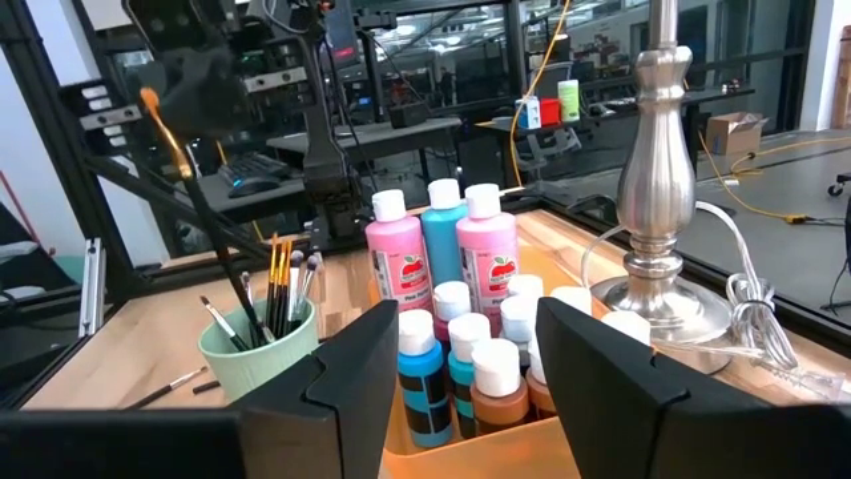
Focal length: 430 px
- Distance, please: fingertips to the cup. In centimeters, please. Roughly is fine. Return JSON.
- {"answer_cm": 23}
